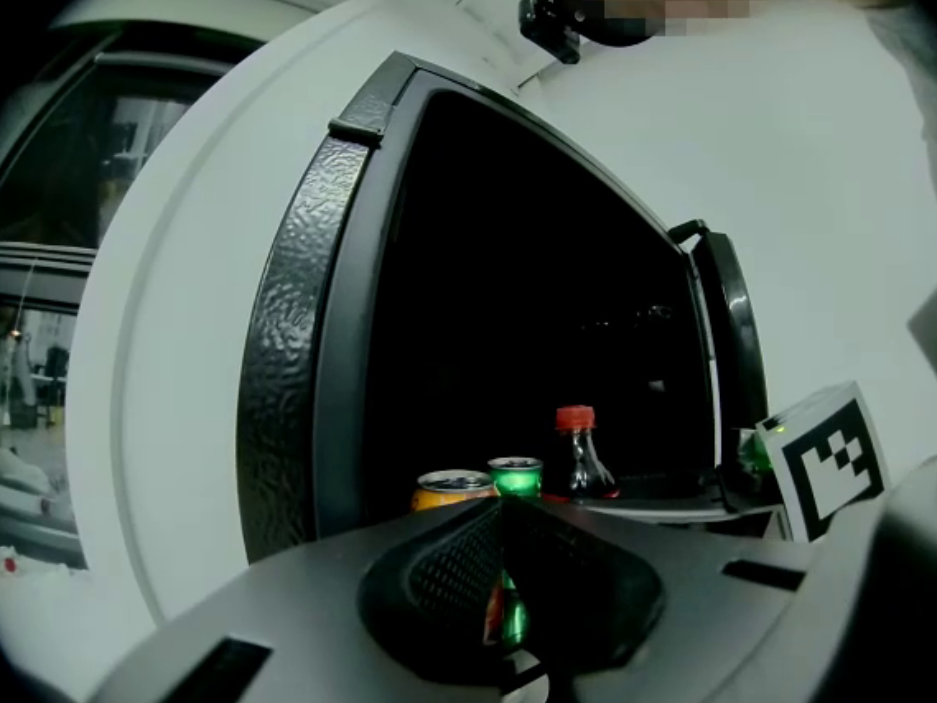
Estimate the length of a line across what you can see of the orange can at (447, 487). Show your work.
Real size ≈ 5.1 cm
Edges: (414, 494), (489, 479)
Apparent size = √((489 − 414)² + (494 − 479)²) = 76 px
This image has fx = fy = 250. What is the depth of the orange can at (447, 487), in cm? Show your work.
Distance = focal length × real size ÷ apparent size = 250 × 5.1 ÷ 76 = 16.8 cm
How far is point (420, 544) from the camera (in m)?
0.07
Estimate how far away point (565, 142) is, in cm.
14.3
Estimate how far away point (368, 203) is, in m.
0.07
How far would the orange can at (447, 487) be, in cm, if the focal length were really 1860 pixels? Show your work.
Distance = focal length × real size ÷ apparent size = 1860 × 5.1 ÷ 76 = 124.8 cm
